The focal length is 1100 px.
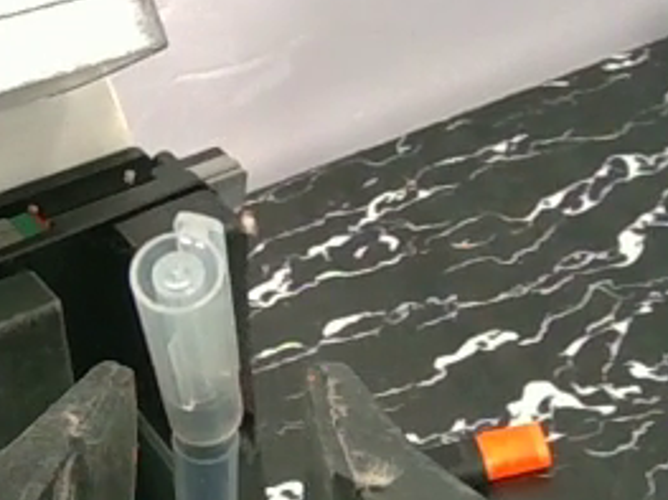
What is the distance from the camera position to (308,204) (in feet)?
2.509

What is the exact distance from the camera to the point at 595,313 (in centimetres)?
66.2

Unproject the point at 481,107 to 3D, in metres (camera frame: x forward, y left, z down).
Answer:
(0.818, -0.107, -0.104)

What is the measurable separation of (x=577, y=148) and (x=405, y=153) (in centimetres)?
11.9

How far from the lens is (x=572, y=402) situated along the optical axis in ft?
2.020

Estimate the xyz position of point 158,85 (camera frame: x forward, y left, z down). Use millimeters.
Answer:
(737, 119, -111)

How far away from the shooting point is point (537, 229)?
718 millimetres

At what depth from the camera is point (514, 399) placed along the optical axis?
0.620 meters

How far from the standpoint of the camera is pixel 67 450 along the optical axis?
10.8cm

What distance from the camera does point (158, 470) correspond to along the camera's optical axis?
0.651 ft

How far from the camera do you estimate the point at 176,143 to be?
770mm

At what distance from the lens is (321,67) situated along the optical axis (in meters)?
0.783

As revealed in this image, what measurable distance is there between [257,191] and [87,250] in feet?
1.949

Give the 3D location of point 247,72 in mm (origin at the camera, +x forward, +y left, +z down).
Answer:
(761, 61, -123)
